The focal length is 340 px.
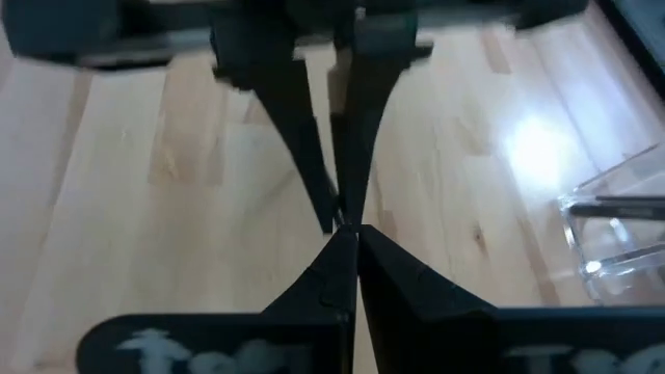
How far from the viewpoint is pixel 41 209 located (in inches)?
7.28

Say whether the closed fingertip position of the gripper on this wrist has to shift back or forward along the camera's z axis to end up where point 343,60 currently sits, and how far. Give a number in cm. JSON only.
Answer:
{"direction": "forward", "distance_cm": 1.9}

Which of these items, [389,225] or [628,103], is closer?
[389,225]

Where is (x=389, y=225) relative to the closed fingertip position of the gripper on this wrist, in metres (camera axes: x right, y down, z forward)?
(0.029, 0.010, 0.118)

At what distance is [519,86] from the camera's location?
0.325m

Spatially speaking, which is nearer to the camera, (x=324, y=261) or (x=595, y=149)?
(x=324, y=261)

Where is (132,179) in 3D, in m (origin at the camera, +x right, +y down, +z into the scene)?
(-0.120, -0.003, 0.203)

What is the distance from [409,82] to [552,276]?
187 mm

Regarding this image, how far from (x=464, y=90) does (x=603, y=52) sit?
0.224 meters

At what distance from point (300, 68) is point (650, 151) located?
1.265 ft

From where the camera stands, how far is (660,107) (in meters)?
0.362

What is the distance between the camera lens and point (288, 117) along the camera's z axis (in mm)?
122

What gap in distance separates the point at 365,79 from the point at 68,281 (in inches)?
7.08

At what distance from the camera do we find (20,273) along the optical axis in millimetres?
170

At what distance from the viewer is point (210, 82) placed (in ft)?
0.813

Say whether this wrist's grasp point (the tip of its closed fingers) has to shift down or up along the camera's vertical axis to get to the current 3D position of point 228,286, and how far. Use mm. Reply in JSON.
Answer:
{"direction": "down", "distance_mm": 39}

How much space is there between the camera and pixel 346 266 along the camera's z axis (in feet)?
0.247

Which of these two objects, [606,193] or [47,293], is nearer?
[47,293]

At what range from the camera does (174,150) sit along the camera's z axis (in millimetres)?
218

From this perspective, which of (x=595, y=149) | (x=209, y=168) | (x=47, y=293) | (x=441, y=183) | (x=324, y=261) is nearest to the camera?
(x=324, y=261)

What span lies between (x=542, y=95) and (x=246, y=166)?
11.55 inches

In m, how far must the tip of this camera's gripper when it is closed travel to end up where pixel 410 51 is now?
0.069

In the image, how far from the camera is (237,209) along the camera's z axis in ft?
0.687

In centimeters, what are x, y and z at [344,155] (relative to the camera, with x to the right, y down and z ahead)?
(0.5, -1.1, 13.2)

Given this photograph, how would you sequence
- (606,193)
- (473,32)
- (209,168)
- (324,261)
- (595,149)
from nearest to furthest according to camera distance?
(324,261) → (209,168) → (606,193) → (595,149) → (473,32)

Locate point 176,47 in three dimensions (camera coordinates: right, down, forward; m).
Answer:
(-0.053, -0.046, 0.114)

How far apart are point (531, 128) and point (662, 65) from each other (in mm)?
219
